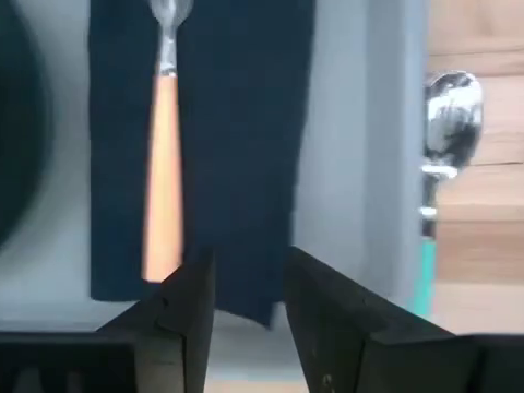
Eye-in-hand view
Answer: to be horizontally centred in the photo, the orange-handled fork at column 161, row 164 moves right.
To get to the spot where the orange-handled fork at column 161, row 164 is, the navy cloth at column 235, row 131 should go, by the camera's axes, 40 millimeters to the left, 17 millimeters down and 2 millimeters forward.
